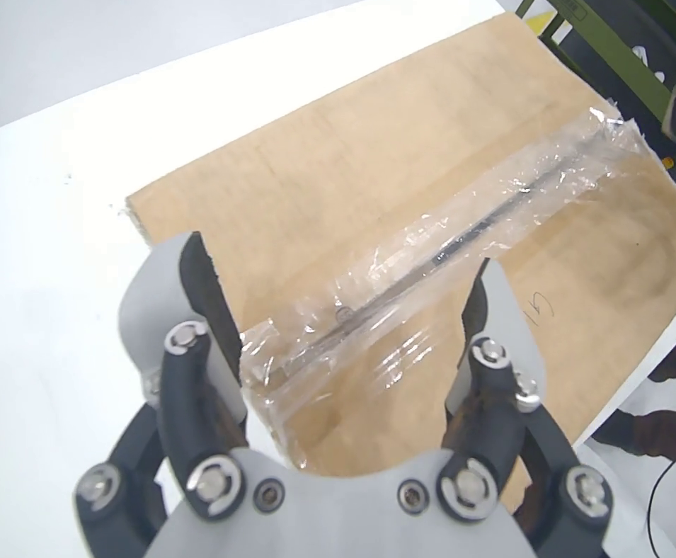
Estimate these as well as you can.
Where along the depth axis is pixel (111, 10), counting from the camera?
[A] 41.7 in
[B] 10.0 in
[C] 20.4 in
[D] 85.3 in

A

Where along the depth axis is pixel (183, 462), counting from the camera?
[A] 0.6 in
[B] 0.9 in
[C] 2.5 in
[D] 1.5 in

C

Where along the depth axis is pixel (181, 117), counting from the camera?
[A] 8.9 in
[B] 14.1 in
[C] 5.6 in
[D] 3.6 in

B

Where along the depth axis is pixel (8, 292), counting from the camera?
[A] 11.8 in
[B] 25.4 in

A

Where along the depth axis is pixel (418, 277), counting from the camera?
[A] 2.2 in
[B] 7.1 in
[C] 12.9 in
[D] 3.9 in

B

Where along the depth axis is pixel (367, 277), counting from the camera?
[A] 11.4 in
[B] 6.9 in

B

